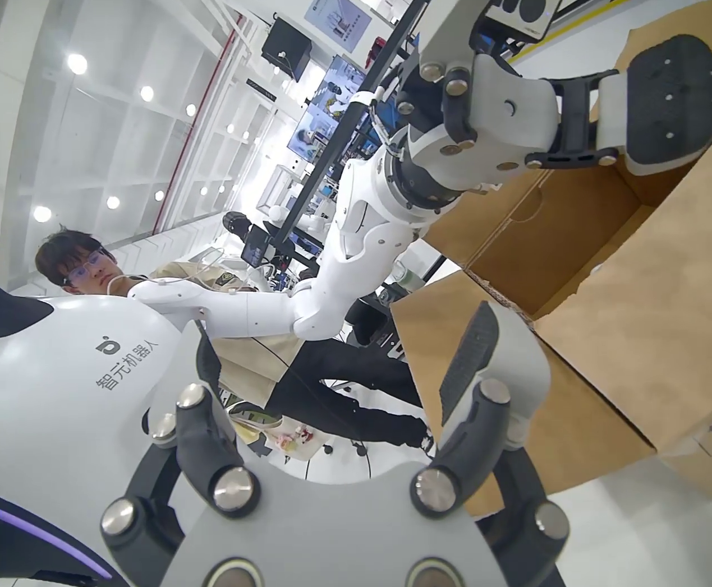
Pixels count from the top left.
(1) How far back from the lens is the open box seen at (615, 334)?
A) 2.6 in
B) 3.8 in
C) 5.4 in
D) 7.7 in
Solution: D) 7.7 in
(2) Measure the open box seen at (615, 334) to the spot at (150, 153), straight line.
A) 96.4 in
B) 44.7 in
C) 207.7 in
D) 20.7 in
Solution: C) 207.7 in
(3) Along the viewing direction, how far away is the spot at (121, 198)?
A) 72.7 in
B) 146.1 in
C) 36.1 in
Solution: B) 146.1 in
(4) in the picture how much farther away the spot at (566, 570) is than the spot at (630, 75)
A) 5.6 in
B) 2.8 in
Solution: A) 5.6 in
